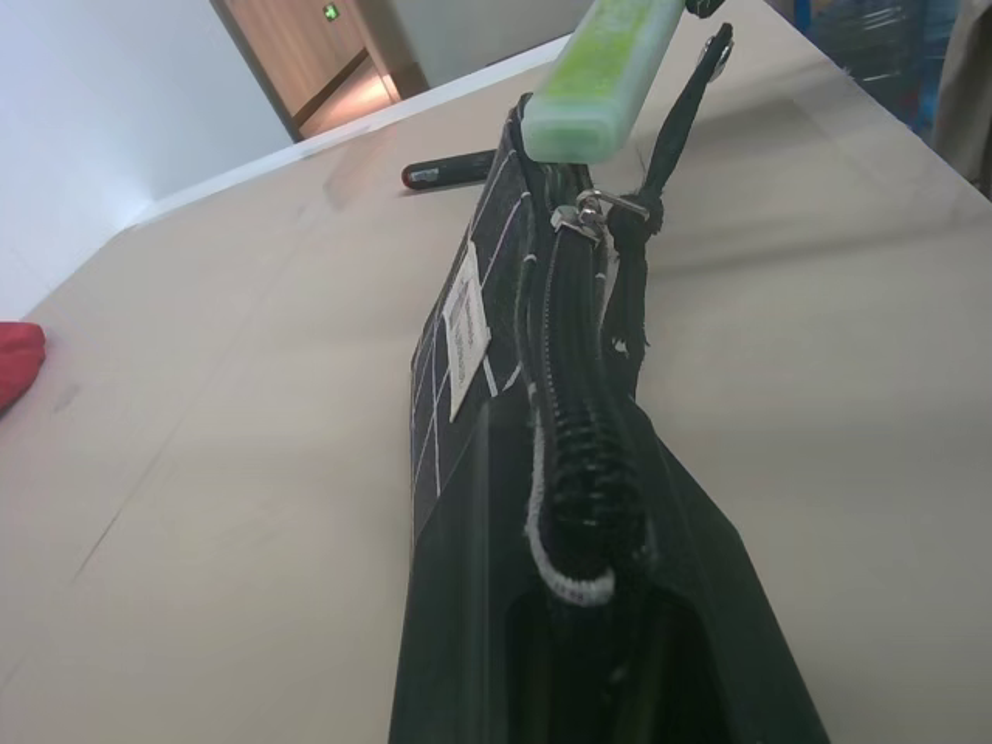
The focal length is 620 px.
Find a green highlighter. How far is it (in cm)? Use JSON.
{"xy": [580, 115], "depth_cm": 13.7}
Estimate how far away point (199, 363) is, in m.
0.378
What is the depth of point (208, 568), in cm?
23.1
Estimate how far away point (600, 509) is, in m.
0.062
